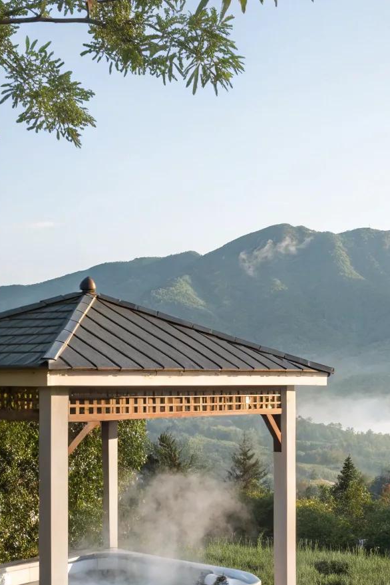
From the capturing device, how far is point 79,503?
30.3 ft

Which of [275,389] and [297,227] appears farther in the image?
[297,227]

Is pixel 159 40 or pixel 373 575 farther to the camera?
pixel 373 575

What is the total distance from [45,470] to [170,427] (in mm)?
37315

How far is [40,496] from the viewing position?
16.4ft

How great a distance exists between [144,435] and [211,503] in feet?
16.5

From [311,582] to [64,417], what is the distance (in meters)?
6.58

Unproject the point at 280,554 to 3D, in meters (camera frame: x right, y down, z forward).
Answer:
(0.83, 2.53, 6.87)

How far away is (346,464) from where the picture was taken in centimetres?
1767

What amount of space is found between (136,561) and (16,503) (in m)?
1.51

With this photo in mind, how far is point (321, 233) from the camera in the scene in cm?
6513

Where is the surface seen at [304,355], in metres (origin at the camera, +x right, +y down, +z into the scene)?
(7.28, 4.23, 48.87)

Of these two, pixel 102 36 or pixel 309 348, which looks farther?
pixel 309 348

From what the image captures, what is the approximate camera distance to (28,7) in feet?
22.7

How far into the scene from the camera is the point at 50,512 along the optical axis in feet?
16.5

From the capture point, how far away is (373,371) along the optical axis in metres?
51.3

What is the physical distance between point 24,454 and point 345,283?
51687mm

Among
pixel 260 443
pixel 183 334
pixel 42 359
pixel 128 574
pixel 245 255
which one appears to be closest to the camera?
pixel 42 359

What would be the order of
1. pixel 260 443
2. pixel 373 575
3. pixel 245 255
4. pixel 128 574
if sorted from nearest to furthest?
1. pixel 128 574
2. pixel 373 575
3. pixel 260 443
4. pixel 245 255

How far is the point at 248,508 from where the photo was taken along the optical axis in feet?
50.4

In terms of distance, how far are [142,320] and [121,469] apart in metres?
5.26

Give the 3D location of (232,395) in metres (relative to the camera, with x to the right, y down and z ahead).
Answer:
(0.34, 0.94, 6.64)

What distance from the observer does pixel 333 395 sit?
50659 millimetres
